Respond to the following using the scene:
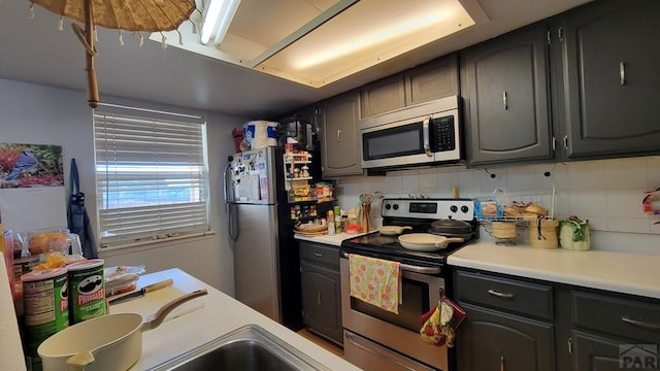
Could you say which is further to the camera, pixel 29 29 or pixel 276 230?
pixel 276 230

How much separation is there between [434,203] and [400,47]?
1.11 metres

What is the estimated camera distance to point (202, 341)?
0.82 metres

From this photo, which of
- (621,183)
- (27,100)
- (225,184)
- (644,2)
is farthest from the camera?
(225,184)

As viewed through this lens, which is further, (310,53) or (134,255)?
(134,255)

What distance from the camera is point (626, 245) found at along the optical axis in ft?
4.82

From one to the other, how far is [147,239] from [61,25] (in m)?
2.38

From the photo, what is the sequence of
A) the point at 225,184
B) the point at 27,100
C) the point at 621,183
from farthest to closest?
1. the point at 225,184
2. the point at 27,100
3. the point at 621,183

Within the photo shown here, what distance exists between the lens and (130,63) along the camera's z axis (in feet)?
5.79

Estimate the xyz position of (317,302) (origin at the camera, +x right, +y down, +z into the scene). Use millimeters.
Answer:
(-107, 970, 2320)

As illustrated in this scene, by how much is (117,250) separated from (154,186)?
619mm

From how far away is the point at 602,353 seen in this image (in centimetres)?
112

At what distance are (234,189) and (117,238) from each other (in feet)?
3.45

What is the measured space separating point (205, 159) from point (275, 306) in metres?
1.63

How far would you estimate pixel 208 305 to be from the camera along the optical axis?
42.4 inches

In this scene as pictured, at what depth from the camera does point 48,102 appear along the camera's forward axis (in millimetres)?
2098

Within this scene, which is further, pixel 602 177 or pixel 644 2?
pixel 602 177

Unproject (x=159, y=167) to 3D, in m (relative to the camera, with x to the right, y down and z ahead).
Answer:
(-1.61, -0.17, 2.64)

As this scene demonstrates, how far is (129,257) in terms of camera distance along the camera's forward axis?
241 centimetres

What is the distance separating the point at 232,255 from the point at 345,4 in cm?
261

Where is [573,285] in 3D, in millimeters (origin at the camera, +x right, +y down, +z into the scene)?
(1017, 419, 1168)

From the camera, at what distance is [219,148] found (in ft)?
9.77

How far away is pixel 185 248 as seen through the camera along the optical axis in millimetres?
2719
